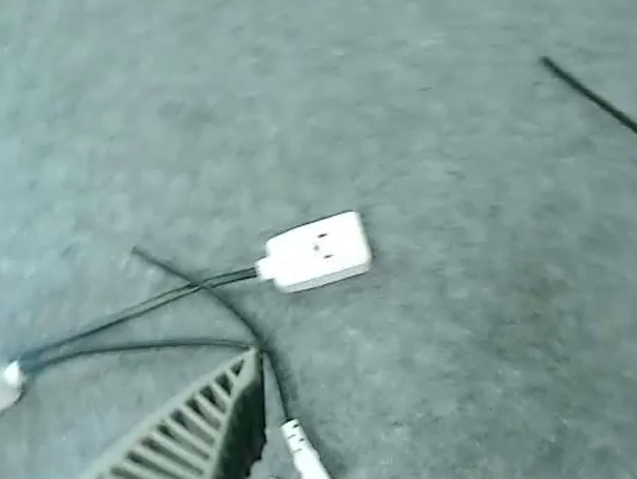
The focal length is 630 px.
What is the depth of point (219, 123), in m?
0.371
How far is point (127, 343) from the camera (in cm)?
33.1
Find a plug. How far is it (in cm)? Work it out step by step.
Location: (321, 252)
Edge pixels: (257, 271), (366, 239)
Size in the image = √((366 - 257)² + (271 - 239)²) = 114 px
Actual size ≈ 6.0 cm
Distance = focal length × actual size / size in the image = 630 × 6.0 / 114 = 33.2 cm
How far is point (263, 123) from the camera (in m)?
0.370
